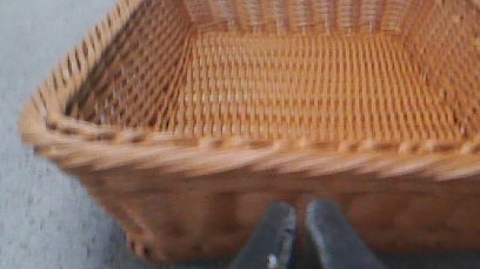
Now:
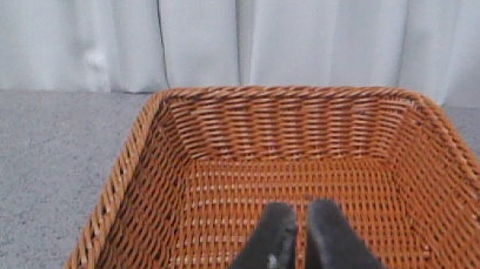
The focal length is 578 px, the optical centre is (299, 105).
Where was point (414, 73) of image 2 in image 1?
out of view
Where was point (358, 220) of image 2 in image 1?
[370, 74]
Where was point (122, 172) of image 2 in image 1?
[127, 5]
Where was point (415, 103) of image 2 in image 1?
out of view
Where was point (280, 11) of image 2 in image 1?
out of view
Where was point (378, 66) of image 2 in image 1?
out of view
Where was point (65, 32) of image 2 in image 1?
out of view
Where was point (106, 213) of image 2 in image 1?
[111, 26]
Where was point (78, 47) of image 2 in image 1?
out of view
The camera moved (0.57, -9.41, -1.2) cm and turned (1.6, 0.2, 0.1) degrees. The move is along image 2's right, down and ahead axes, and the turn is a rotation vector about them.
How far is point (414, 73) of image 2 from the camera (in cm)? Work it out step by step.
In image 1: out of view, so can't triangulate
Depth by eye ≈ 67.7 cm
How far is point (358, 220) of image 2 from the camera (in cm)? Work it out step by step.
In image 1: (370, 74)
Lens distortion: small
Corrected for the turn = (370, 74) rotated by (-1.6, -0.2, -0.1) degrees = (368, 90)
Parallax in y = 90 − 220 = -130 px
Pixels from centre = 90 − 105 = -15 px
Depth = (focal length × move down − pixels from centre × move ahead) / parallax = (578 × (-9.41) − (-15) × (-1.2)) / (-130) = (-5438.98 − 18) / (-130) = -5456.98 / (-130) = 42.0 cm
